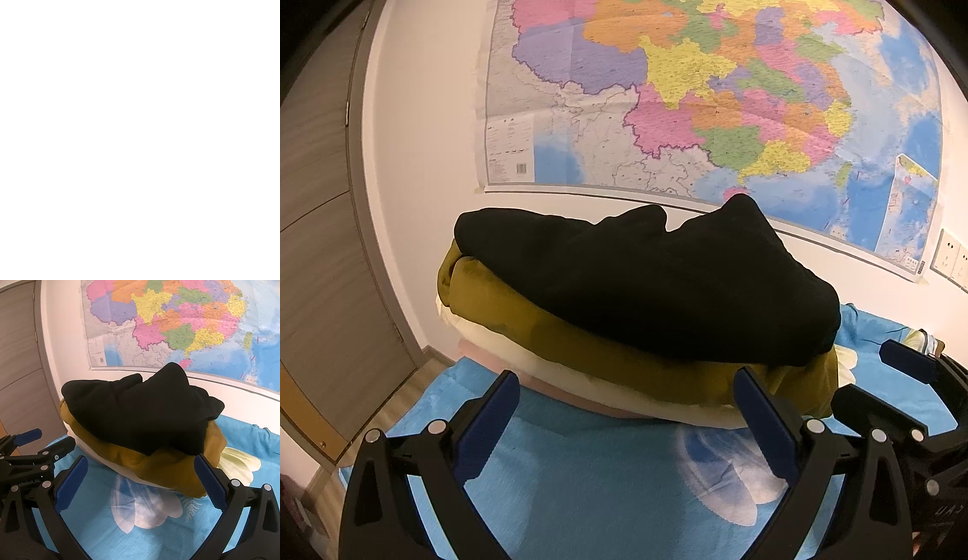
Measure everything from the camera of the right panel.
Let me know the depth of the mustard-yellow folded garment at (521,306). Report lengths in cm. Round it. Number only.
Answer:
23
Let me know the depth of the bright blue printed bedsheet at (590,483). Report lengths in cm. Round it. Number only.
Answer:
20
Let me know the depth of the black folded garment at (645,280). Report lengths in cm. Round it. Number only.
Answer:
20
